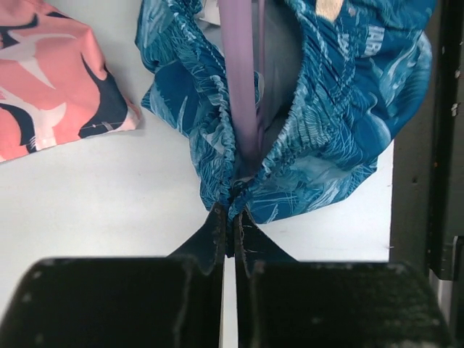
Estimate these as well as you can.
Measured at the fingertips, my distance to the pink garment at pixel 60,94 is 9.9in.
